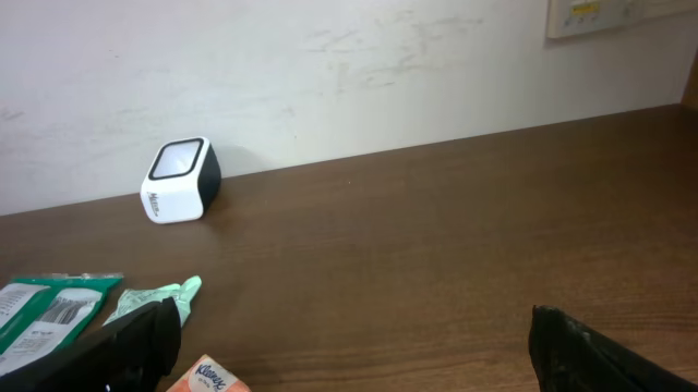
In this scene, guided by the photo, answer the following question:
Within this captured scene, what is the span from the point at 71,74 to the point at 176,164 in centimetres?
23.0

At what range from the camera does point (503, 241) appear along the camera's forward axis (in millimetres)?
369

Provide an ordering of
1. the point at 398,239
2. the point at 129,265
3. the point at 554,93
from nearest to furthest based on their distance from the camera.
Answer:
the point at 398,239, the point at 129,265, the point at 554,93

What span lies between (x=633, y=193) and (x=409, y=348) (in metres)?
0.330

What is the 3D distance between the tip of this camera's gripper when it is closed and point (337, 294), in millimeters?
255

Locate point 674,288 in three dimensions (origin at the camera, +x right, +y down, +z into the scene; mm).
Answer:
(266, 76, 284)

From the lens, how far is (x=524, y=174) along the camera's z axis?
476 millimetres

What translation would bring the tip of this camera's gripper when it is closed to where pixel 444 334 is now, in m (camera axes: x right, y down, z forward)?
(0.079, 0.077, 0.187)

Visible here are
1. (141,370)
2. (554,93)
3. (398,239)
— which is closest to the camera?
(141,370)

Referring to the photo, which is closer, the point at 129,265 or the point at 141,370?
the point at 141,370

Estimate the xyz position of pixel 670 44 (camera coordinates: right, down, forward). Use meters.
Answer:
(0.506, -0.235, 0.548)

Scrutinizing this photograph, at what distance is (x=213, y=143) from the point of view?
615 mm

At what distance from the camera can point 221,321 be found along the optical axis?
33.7 centimetres

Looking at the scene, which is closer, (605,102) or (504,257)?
(504,257)

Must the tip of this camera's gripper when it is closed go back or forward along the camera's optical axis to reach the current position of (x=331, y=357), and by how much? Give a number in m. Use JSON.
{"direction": "forward", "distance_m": 0.187}

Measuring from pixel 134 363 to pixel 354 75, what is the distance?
53.7 cm

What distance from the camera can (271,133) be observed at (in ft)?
1.994

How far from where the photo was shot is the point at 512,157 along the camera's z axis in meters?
0.526

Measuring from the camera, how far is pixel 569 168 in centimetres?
47.3

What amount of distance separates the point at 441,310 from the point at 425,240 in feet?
0.334

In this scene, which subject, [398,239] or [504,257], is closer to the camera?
[504,257]

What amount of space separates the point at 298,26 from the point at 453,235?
37.7cm

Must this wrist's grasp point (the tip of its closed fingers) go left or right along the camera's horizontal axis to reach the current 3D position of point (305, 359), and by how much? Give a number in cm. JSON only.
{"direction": "left", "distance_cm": 3.2}

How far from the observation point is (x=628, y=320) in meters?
0.266

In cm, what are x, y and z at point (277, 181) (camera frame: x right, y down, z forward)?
(-11.4, -2.2, 59.3)

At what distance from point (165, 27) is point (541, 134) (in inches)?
24.04

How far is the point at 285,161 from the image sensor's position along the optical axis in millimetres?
635
